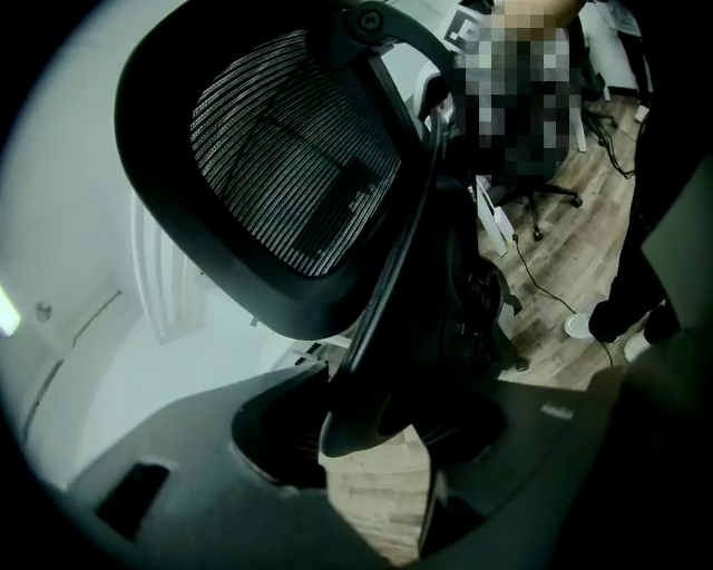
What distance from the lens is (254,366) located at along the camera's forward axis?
75.76 inches

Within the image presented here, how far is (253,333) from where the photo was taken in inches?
74.71

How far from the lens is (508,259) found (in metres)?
0.851

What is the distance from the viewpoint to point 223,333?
1.848 meters

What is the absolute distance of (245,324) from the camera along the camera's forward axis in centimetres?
179.1

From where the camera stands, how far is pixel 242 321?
1.755 m

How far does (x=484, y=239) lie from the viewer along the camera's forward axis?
103.6 centimetres
